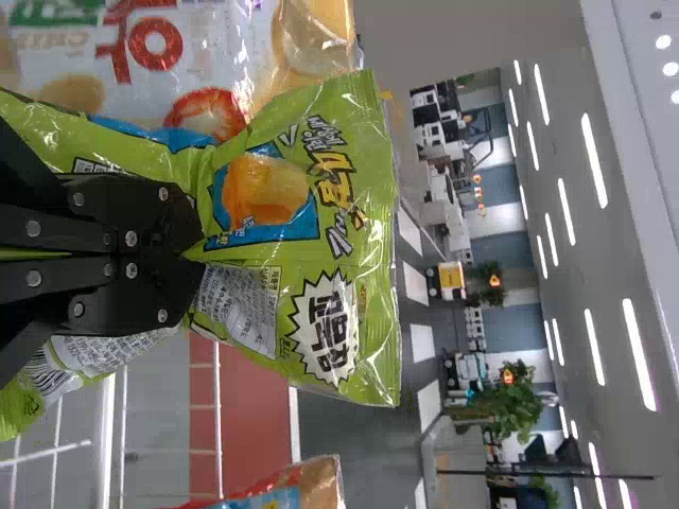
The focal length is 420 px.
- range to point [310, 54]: 9.8in.
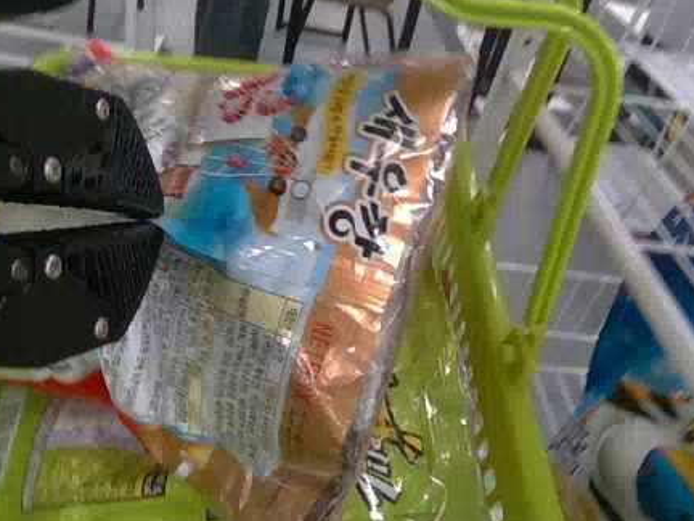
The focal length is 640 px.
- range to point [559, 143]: 13.4in.
